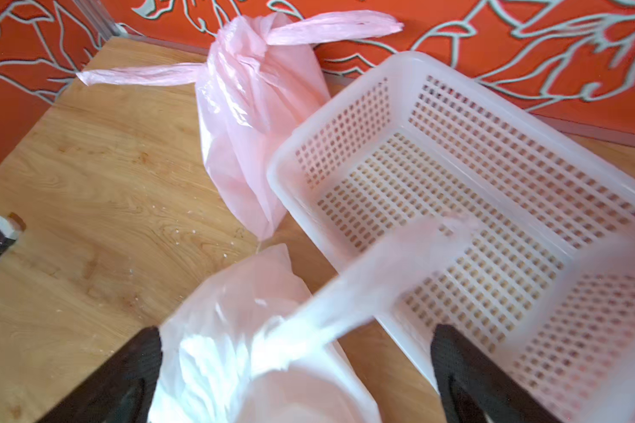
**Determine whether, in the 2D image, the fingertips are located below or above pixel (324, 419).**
Above.

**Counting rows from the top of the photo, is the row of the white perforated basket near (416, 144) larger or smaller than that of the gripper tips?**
Smaller.

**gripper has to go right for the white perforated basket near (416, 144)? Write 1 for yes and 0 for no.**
1

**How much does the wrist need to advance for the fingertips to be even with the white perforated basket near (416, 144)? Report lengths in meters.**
About 0.353m.

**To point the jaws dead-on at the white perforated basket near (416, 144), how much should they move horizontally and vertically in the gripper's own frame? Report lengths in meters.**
Right 0.177m and down 0.065m.

